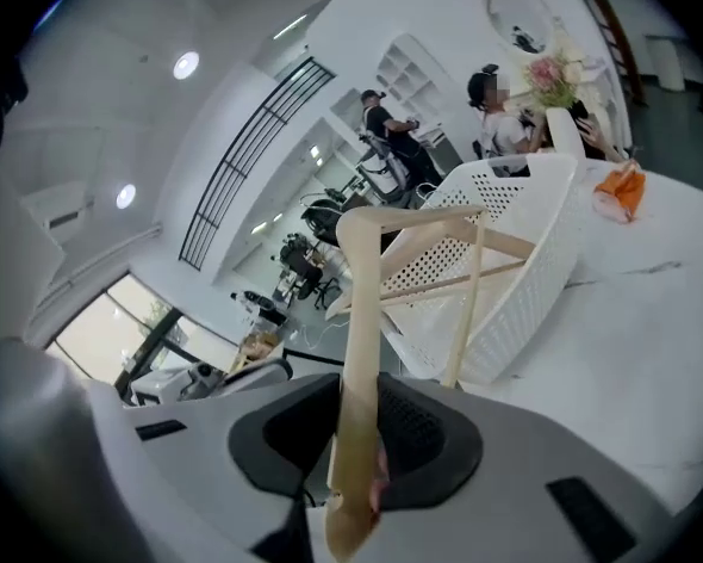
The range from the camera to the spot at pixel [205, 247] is 4.186m.
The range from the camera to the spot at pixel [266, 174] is 3.551m.
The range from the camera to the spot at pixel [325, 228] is 1.137m.
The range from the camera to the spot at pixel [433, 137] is 1.678m.
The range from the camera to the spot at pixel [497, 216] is 0.330m.
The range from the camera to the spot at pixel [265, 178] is 3.583m.
